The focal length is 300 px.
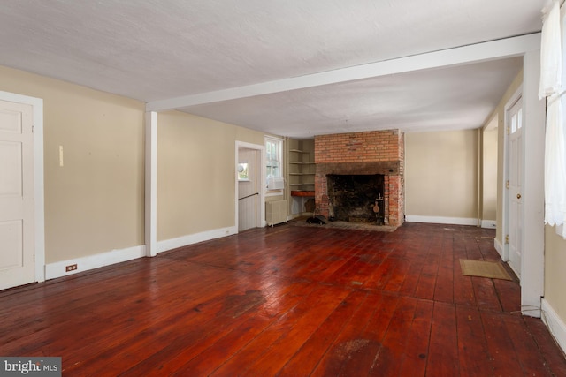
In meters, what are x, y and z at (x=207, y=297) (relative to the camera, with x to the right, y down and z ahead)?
(-0.77, 1.11, 3.03)

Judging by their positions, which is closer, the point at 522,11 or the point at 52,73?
the point at 522,11

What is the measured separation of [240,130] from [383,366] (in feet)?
18.9

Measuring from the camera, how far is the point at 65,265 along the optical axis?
3.78 meters

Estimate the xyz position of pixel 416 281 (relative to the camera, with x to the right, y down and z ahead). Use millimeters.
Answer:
(1564, 1084, 3480)

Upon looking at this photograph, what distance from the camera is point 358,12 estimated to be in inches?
88.4

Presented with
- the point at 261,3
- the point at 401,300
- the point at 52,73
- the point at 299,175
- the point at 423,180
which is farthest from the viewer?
the point at 299,175

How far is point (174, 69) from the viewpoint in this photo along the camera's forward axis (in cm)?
334

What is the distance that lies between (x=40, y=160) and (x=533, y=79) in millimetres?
5165

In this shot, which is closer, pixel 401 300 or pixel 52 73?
pixel 401 300

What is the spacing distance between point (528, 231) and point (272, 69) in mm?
2943

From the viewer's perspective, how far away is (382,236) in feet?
20.4

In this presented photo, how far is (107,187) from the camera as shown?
14.0 feet

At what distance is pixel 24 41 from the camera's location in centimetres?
265

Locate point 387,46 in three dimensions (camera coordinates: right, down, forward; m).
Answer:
(0.98, -1.33, 2.79)

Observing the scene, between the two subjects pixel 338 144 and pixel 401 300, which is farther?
pixel 338 144

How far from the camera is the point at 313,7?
2.17 meters

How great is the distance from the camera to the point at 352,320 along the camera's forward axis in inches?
99.4

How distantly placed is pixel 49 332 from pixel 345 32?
3.42 metres

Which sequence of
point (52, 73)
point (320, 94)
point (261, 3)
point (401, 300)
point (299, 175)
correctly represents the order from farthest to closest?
point (299, 175)
point (320, 94)
point (52, 73)
point (401, 300)
point (261, 3)

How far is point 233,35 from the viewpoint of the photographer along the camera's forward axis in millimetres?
2580

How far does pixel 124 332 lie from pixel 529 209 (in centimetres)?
354

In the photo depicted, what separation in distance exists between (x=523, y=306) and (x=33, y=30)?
15.7ft
